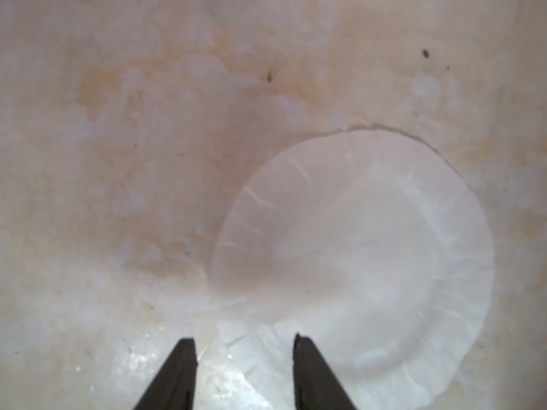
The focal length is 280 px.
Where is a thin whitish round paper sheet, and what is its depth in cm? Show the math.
Pixel: (353, 255)
Edges: (214, 253), (490, 296)
Span in the image = sqrt((490 - 214)^2 + (296 - 253)^2) = 279 px
Actual span ≈ 12.6 cm
Depth = focal length * actual span / span in the image = 280 * 12.6 / 279 = 12.6 cm
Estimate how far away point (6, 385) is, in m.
0.124
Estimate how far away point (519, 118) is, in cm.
12.2
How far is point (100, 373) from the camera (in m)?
0.125
